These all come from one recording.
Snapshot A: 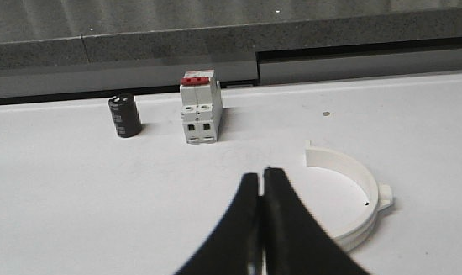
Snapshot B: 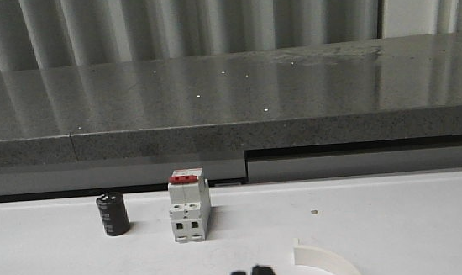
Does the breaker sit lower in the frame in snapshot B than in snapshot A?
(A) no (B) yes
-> (B) yes
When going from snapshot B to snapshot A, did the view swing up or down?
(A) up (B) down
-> (B) down
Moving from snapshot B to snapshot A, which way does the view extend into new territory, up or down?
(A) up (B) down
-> (B) down
